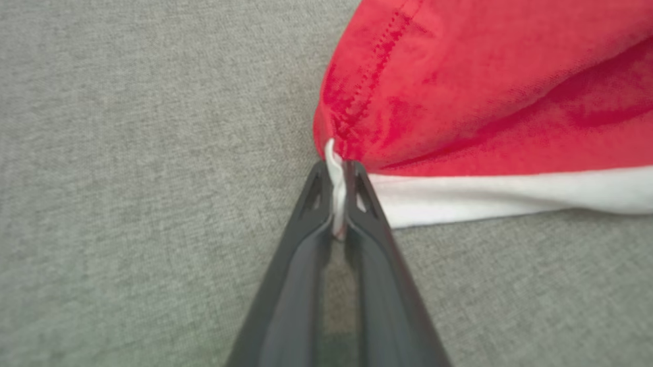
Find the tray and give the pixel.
tray not visible

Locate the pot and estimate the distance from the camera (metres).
pot not visible

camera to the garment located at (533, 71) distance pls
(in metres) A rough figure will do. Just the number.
0.10

